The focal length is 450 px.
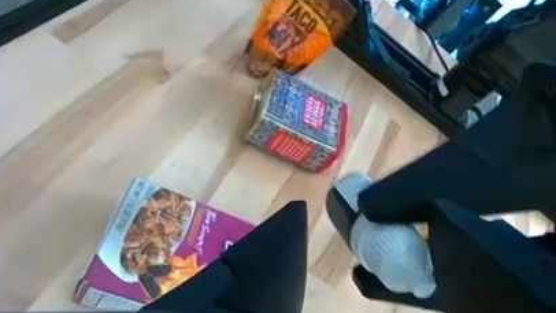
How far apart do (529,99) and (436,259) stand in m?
0.07

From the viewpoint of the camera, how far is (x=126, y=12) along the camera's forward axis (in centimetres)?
41.9

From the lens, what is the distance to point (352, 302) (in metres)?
0.37

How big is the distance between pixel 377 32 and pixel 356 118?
5.98 inches

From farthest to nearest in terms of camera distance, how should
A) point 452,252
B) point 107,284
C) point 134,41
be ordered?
point 134,41, point 107,284, point 452,252

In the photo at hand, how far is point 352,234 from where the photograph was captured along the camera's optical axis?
0.12 metres

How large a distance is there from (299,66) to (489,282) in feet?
1.25

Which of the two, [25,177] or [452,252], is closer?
[452,252]

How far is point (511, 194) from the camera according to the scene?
0.345 feet

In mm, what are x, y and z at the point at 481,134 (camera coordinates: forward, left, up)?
(124, -60, 6)

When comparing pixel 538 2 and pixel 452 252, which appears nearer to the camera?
pixel 452 252

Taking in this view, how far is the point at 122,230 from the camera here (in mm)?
275

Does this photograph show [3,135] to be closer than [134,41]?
Yes

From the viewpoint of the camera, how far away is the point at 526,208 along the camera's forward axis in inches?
4.20

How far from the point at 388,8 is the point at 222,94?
1.193 ft

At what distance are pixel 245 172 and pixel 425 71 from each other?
317 millimetres

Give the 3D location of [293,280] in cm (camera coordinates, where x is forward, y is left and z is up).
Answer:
(8.7, -0.3, -2.4)

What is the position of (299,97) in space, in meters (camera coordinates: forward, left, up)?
(0.400, -0.020, 0.053)

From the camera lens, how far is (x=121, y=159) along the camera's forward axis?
34.3cm

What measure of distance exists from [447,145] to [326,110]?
0.29 metres

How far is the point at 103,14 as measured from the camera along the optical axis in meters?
0.41

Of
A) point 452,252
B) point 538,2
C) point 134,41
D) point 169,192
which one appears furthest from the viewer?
point 538,2

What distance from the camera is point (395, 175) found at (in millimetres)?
117
